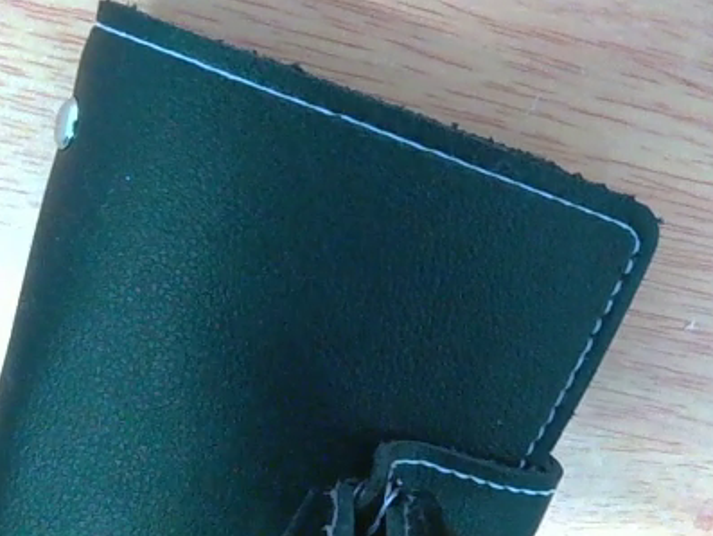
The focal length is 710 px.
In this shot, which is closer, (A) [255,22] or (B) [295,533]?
(B) [295,533]

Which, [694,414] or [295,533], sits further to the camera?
[694,414]

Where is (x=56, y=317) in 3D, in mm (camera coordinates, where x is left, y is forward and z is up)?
(39, 92, -6)

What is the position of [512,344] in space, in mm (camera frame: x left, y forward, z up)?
(-21, 93, -10)

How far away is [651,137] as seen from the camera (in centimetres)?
10.6

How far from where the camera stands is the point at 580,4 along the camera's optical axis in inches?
3.97

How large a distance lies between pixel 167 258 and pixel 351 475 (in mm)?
38

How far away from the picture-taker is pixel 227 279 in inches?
3.52

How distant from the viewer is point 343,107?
8.6cm

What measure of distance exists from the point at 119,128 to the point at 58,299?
2.4 centimetres

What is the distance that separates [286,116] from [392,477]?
0.048 metres

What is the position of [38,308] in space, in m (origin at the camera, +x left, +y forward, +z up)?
(0.042, 0.093, -0.005)

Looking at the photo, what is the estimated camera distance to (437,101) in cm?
10.4

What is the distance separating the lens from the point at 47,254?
9.1 cm

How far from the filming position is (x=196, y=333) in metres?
0.091

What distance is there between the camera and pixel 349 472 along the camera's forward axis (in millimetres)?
95

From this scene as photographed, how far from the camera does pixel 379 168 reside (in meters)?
0.087

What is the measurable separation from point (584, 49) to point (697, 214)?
0.031 metres

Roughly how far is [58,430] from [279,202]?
0.044 m

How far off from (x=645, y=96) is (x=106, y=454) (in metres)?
0.092

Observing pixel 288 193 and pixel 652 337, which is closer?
pixel 288 193
